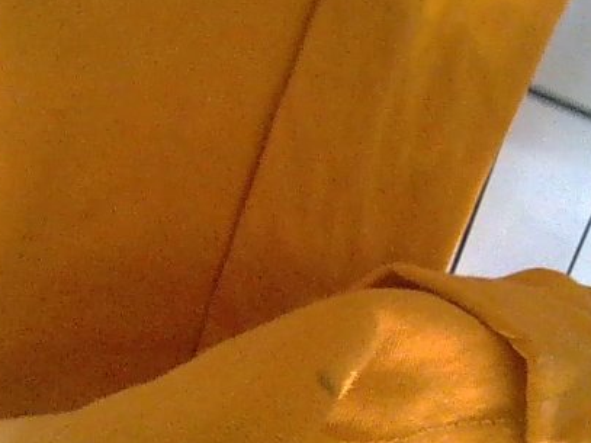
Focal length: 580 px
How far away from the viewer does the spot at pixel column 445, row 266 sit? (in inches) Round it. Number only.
10
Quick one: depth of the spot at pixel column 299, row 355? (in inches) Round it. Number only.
4
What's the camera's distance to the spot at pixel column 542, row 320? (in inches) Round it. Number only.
5
